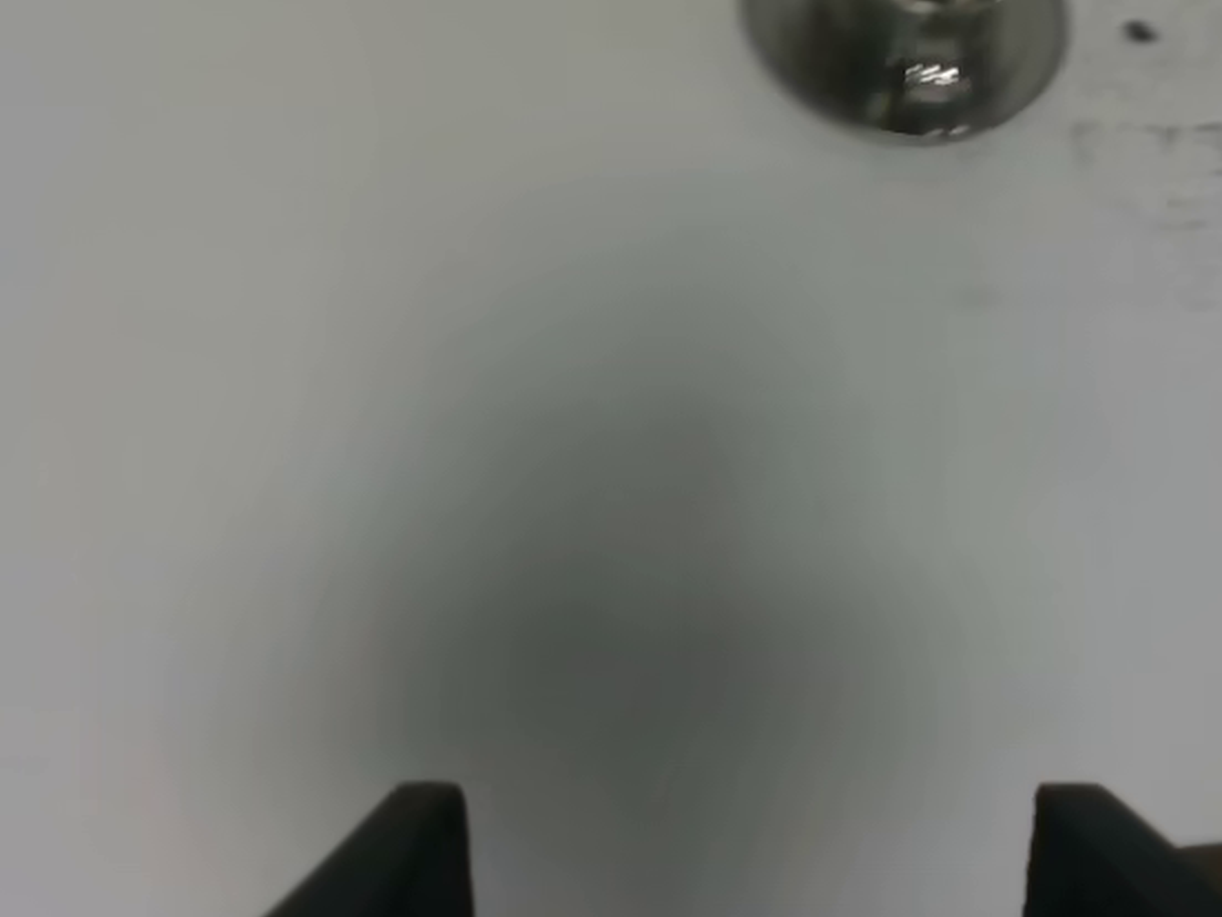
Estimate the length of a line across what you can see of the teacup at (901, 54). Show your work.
True size ≈ 9.4 cm
Edges: (756, 54), (1063, 54)
Apparent size = 1063 − 756 = 307 px
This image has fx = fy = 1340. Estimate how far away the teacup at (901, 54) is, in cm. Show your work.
Distance from the camera = focal length × true size / apparent size = 1340 × 9.4 / 307 = 41.0 cm
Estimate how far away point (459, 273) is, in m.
0.378
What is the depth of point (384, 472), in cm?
35.3
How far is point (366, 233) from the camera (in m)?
0.379
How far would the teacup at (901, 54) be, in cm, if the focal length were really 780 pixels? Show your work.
Distance from the camera = focal length × true size / apparent size = 780 × 9.4 / 307 = 23.9 cm
